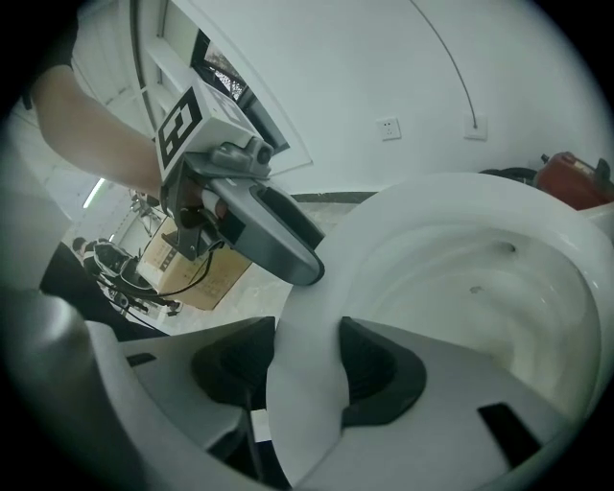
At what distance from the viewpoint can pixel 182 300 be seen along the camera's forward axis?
31.02 inches

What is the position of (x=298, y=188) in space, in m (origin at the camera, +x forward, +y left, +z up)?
(1.179, 0.073, 0.503)

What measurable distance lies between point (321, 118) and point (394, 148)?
1.245ft

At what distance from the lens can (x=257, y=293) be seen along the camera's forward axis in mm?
851

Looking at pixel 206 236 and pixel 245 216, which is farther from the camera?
pixel 206 236

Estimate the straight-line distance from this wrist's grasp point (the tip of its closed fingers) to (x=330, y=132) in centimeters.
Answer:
83.2

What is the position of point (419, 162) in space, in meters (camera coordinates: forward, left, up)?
(0.479, -0.482, 0.366)

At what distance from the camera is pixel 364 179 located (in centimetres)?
74.5

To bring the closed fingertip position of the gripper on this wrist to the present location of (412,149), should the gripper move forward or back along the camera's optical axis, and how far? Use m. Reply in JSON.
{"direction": "forward", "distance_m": 0.351}

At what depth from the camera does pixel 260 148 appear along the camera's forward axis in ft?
0.38

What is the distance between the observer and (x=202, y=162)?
78 mm

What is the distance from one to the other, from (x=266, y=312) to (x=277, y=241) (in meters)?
0.77

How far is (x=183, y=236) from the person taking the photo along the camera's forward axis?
117 mm

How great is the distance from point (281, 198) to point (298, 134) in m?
0.86

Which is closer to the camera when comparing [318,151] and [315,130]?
[315,130]

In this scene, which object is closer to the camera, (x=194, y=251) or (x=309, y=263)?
(x=309, y=263)

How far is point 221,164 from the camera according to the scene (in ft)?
0.29

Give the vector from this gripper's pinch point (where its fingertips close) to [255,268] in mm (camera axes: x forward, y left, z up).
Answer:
(909, 369, -103)

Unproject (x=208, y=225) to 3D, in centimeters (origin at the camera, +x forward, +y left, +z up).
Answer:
(12.2, 9.4, 2.1)

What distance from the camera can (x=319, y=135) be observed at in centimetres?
67.2

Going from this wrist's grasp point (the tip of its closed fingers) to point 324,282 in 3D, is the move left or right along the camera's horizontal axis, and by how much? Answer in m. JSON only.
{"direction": "right", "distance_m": 0.019}

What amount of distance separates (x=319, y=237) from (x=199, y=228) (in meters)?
0.11

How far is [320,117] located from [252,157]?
0.74 metres

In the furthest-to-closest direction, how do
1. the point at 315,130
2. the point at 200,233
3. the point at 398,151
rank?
1. the point at 315,130
2. the point at 398,151
3. the point at 200,233

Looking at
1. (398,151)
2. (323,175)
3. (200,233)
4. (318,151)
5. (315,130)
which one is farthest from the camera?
(323,175)

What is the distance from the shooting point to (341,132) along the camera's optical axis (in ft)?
1.94

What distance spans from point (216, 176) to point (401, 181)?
2.602ft
